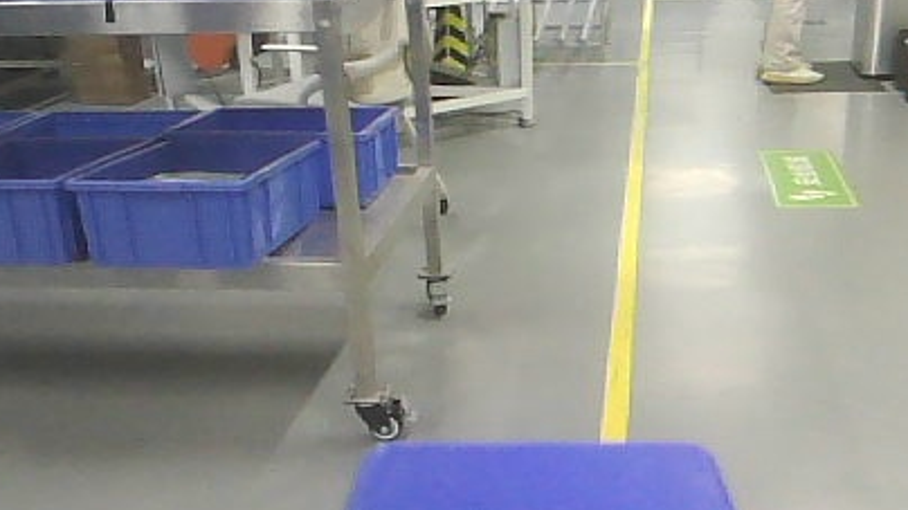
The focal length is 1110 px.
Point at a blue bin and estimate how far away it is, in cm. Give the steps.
Position in the image: (192, 201)
Edge pixels: (79, 202), (318, 202)
Apparent size = 318 - 79 = 239 px
Real size ≈ 45.3 cm
Depth = focal length · real size / apparent size = 1110 · 45.3 / 239 = 210.4 cm
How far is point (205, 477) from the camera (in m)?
2.074
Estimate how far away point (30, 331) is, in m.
2.780
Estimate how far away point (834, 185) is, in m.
3.569
